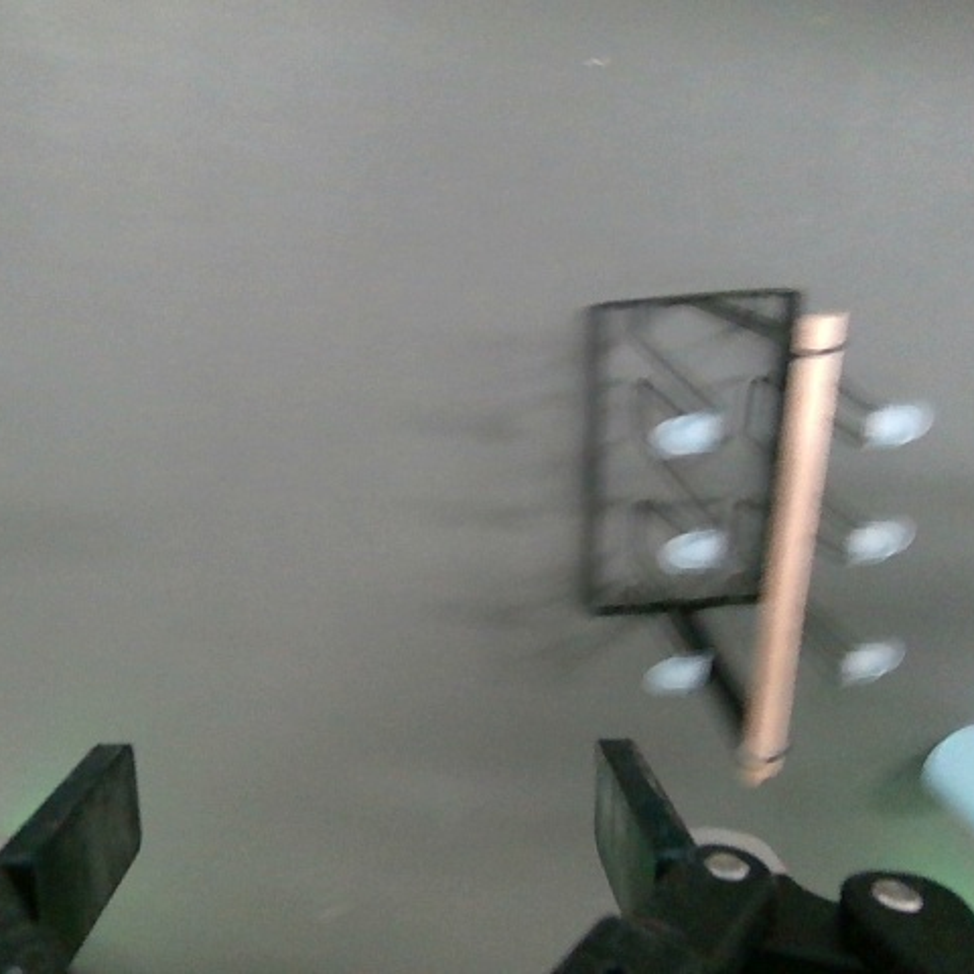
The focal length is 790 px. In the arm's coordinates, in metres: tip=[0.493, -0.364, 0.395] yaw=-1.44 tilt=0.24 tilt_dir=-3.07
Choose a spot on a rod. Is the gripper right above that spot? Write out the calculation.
Rod: pixel (820, 333)
Spot straight below the gripper: (409, 401)
Error right in the image ≈ 0.178 m
Error up in the image ≈ 0.067 m
Image right, in the arm's axes = (cos(yaw), sin(yaw)) = (cos(-1.44), sin(-1.44)) = (0.130, -0.991)
Image up, in the arm's axes = (-sin(yaw), cos(yaw)) = (0.991, 0.130)
Move = error right × image right + error up × image up = 0.178 × (0.130, -0.991) + 0.067 × (0.991, 0.130) = (0.090, -0.168) m
Target = tip + move = (0.493, -0.364) + (0.090, -0.168) = (0.583, -0.532) m
Length of the move = √(0.090² + (-0.168)²) = 0.191 m
Lined up (within 0.02 m)? 0.191 ≥ 0.02, so no
